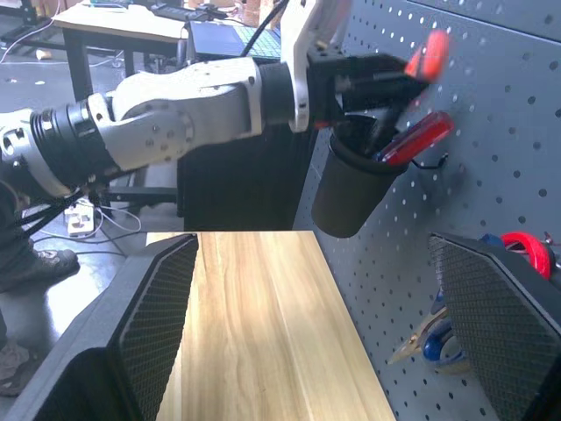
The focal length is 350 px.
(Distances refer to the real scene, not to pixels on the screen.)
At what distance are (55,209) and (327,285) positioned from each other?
1.269ft

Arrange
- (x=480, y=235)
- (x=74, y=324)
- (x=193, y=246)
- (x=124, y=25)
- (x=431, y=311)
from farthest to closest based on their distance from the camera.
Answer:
(x=124, y=25), (x=431, y=311), (x=480, y=235), (x=193, y=246), (x=74, y=324)

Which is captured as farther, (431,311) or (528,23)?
(431,311)

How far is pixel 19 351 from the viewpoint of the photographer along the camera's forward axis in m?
0.92

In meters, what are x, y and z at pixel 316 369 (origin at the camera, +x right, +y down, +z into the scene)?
(0.050, 0.196, 0.417)

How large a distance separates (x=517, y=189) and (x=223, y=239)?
43.0cm

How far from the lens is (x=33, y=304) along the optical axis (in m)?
1.07

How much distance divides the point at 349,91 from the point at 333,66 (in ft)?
0.08

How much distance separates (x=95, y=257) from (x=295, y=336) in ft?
3.48

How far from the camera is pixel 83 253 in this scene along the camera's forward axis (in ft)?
4.14

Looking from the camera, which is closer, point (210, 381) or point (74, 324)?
point (74, 324)

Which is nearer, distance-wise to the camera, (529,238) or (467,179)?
(529,238)

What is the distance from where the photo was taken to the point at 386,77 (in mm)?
273

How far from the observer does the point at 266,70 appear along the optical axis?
25.6 centimetres

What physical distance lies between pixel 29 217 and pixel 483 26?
37.7cm

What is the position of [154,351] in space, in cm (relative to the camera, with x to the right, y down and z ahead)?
(-2.5, 3.0, 7.1)

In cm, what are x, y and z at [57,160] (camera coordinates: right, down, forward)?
(-15.5, -3.4, 24.1)

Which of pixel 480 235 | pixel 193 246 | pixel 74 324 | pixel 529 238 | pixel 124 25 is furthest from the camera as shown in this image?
pixel 124 25

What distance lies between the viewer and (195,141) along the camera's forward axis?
0.26m

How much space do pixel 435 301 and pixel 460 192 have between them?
0.338 ft

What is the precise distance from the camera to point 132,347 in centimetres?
6.3

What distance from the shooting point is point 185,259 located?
9.3cm

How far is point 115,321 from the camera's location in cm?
6.2
